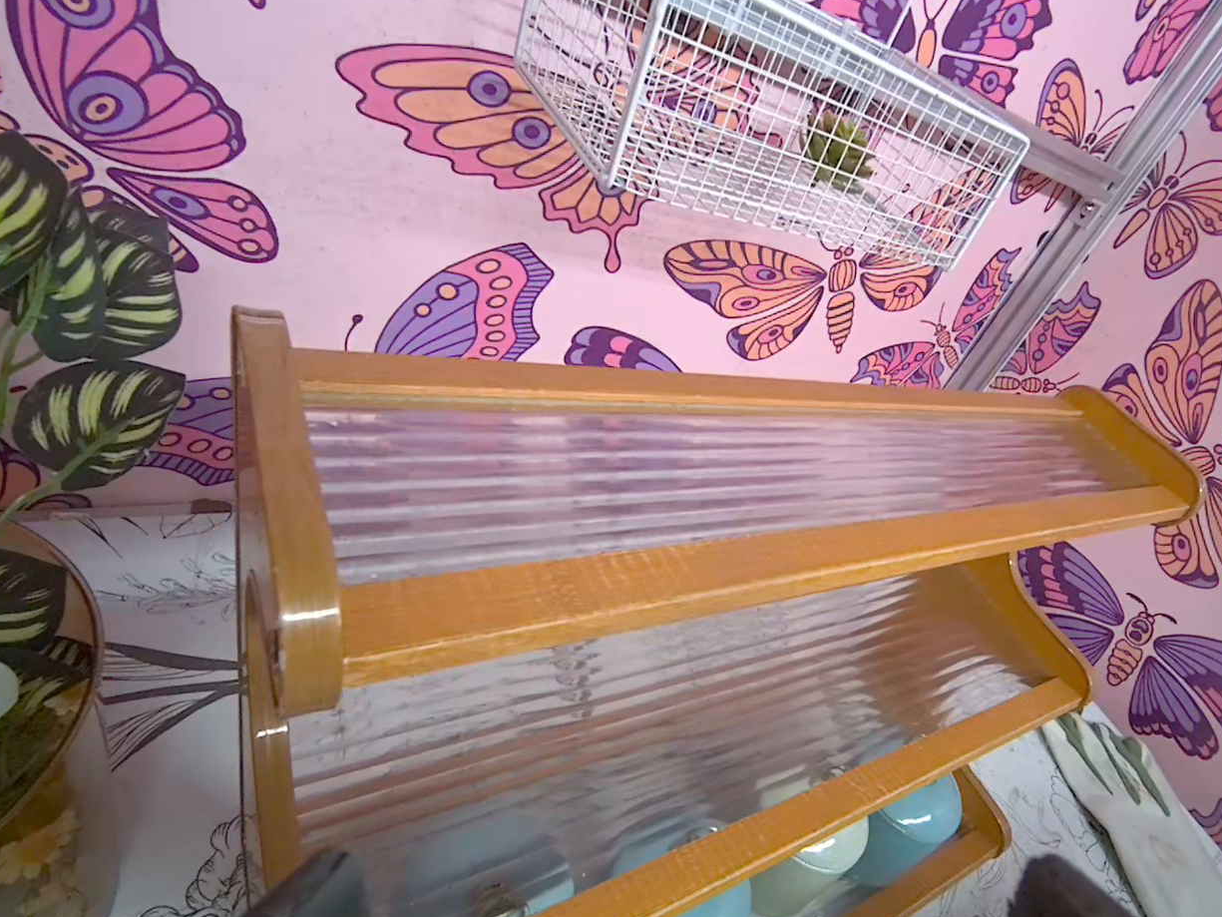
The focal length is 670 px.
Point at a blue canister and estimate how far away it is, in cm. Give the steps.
Position in the image: (915, 823)
Edge pixels: (847, 876), (958, 789)
Size in the image = sqrt((958 - 847)^2 + (876 - 789)^2) = 141 px
True size: about 9.0 cm
Distance from the camera = focal length * true size / size in the image = 670 * 9.0 / 141 = 42.8 cm
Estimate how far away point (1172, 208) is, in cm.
71.0
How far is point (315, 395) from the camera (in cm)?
18.2
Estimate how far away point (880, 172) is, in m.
0.61
